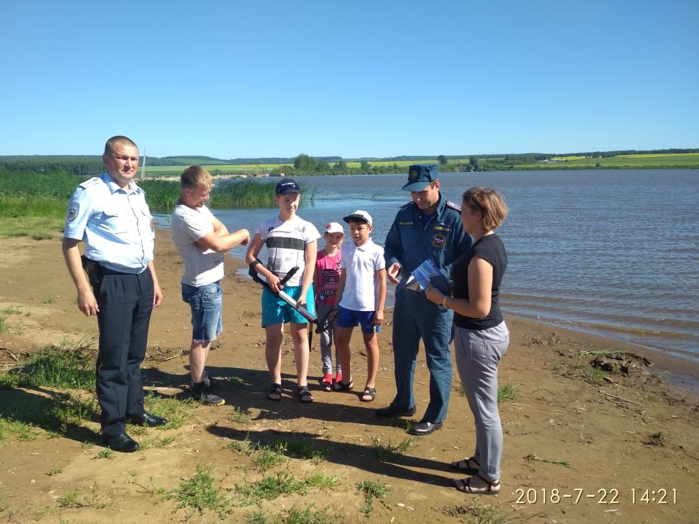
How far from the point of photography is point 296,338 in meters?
4.89

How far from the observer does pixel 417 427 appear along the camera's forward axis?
4410 mm

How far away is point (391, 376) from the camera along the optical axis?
19.4 ft

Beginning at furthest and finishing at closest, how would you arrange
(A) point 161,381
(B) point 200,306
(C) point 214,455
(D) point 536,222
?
(D) point 536,222, (A) point 161,381, (B) point 200,306, (C) point 214,455

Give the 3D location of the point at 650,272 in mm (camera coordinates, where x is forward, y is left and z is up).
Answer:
(12930, -7239, -251)

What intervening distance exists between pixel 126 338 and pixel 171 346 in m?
2.81

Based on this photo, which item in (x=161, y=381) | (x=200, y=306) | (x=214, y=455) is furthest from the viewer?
(x=161, y=381)

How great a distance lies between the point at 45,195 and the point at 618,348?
2804 centimetres

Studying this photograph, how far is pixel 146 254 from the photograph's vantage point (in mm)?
3908

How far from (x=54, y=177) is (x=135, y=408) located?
3458cm

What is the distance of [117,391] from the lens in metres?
3.88

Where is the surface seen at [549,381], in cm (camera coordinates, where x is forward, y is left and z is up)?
(610, -227, -135)

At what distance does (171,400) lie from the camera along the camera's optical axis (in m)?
4.73

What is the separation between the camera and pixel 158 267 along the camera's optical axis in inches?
519

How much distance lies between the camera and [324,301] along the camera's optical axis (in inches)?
222

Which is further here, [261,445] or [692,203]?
[692,203]

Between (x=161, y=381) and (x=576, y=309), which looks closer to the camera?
(x=161, y=381)

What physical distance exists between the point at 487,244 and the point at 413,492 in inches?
66.1

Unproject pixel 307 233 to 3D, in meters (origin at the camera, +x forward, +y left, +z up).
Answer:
(4.84, 0.38, 0.26)

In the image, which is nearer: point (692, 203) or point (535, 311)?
point (535, 311)

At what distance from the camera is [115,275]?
376 cm

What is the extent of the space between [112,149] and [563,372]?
544 centimetres

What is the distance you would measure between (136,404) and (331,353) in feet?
7.36
